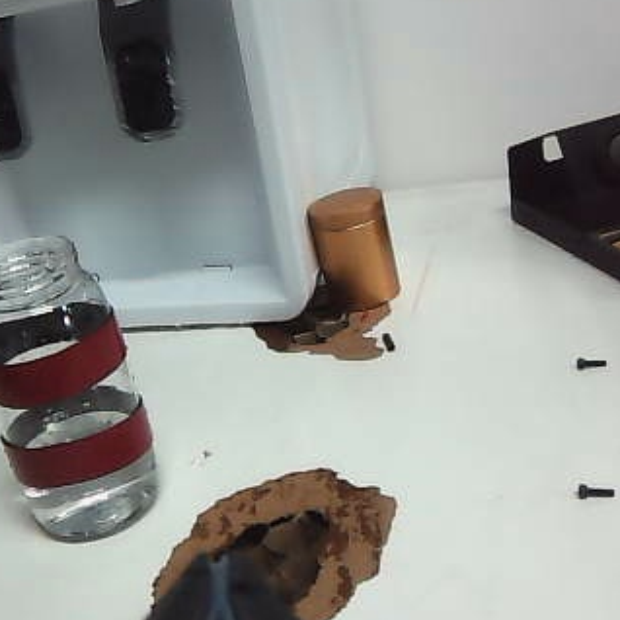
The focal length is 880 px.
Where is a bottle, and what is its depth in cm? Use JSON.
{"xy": [45, 336], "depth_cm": 36.0}
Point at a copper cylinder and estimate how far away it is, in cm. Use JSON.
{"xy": [344, 219], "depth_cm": 53.1}
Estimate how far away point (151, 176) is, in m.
0.584
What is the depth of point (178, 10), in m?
0.504
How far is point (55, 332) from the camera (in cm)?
36.1
